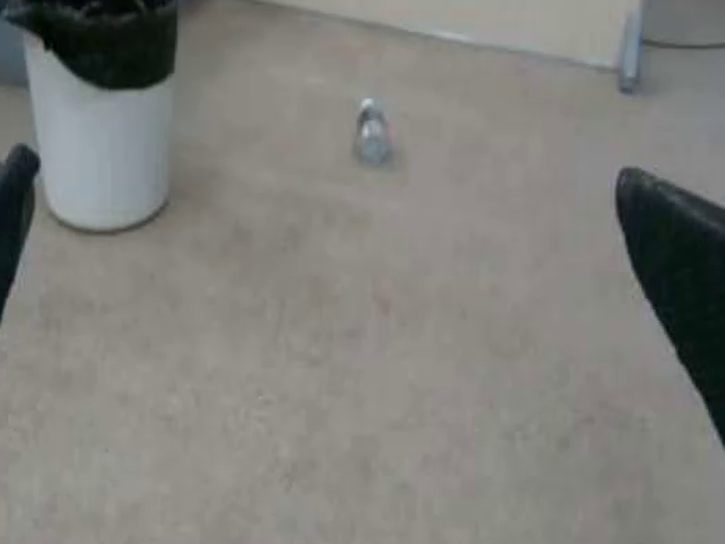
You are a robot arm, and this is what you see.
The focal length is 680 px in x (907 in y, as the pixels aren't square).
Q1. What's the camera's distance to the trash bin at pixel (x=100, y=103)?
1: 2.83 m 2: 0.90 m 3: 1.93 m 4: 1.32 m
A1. 2

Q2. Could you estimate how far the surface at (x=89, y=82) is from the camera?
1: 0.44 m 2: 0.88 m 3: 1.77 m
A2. 2

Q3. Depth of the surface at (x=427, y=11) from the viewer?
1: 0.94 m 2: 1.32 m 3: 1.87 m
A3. 3

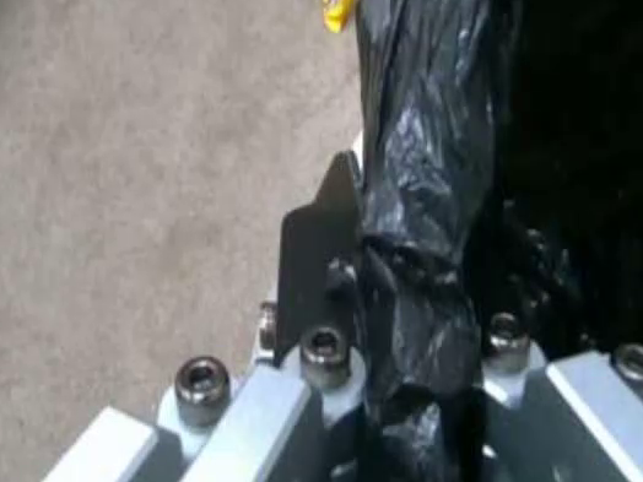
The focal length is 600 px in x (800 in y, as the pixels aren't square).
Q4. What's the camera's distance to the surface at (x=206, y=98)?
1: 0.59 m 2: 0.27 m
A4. 1

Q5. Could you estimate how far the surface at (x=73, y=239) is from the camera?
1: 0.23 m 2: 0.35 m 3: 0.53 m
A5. 3

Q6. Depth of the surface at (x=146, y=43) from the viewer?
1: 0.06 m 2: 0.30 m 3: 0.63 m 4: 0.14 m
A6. 3

